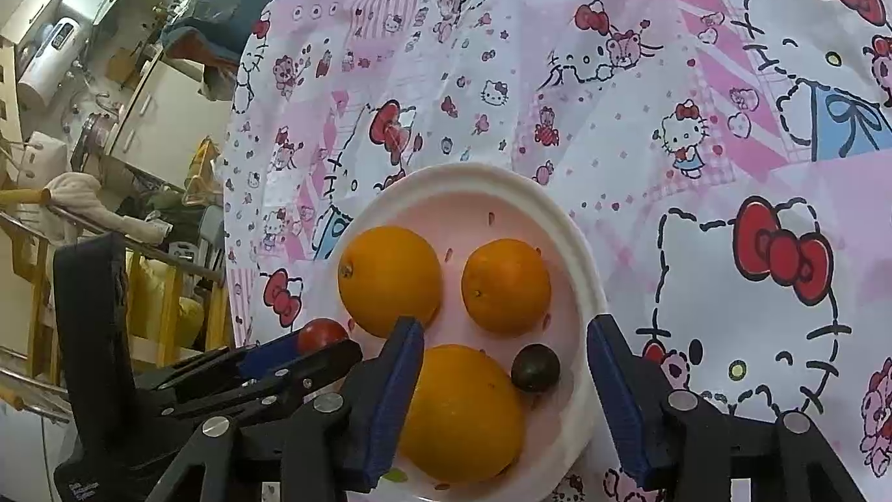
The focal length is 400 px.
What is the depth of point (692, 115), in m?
0.17
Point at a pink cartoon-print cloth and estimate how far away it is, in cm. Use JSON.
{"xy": [749, 30], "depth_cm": 16.0}
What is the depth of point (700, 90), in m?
0.17
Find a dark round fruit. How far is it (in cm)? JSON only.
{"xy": [536, 365], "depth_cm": 16.9}
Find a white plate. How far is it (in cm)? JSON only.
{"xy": [460, 206], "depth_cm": 22.7}
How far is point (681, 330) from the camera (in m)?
0.14
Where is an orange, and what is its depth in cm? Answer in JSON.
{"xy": [388, 268], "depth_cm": 19.6}
